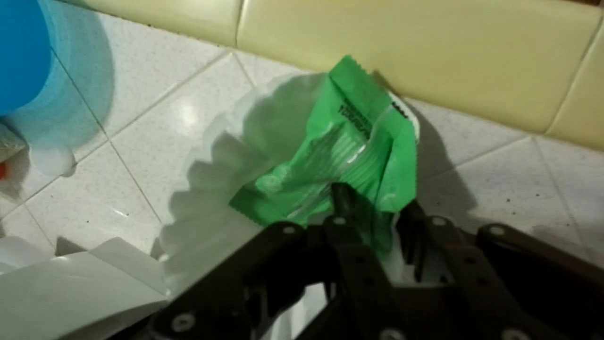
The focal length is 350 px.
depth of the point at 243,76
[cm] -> Approximately 18.9 centimeters.
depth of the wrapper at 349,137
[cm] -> Its depth is about 15.1 centimeters.
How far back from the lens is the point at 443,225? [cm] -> Around 12.5 centimeters.
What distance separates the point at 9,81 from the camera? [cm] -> Roughly 19.2 centimeters from the viewpoint.
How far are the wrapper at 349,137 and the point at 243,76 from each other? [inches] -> Estimated: 2.9 inches.
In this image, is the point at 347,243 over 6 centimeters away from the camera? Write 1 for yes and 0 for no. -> 1
